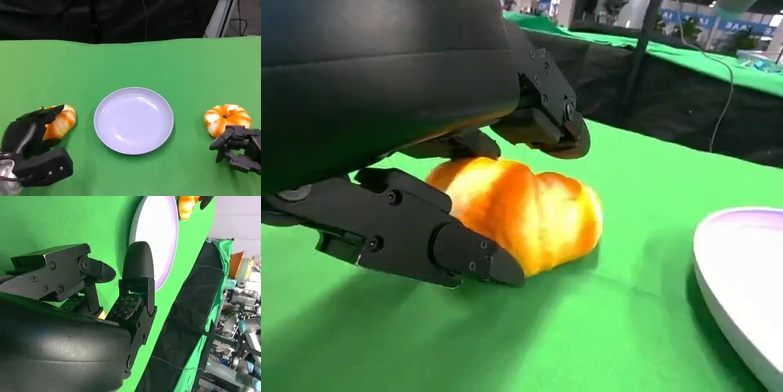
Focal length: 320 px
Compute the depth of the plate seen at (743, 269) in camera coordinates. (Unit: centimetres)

19 cm

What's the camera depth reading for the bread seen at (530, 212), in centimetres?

15 cm

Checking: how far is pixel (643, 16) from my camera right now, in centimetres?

145 cm

